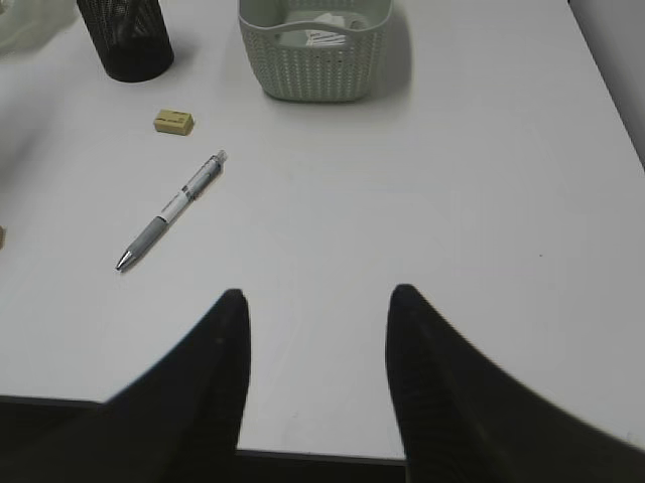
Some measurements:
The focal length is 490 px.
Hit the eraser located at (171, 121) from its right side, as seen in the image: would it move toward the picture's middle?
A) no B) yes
A)
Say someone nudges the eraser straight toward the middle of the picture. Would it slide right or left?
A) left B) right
B)
